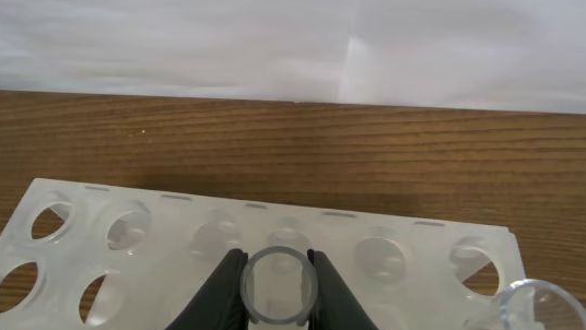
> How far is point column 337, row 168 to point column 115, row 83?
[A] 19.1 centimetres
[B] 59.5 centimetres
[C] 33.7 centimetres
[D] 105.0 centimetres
[A]
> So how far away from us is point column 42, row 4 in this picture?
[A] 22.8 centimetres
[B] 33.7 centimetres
[A]
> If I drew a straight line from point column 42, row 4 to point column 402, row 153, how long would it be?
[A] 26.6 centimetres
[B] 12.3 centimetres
[A]
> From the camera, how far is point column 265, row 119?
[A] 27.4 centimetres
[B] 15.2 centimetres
[A]
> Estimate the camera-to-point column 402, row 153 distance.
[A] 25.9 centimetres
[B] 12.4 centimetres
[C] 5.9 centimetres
[A]
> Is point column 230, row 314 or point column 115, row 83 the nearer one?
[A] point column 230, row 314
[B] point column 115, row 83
[A]
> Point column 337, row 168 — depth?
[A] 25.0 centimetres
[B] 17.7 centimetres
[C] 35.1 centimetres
[A]
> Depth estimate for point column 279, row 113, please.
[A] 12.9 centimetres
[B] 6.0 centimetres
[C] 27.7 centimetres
[C]
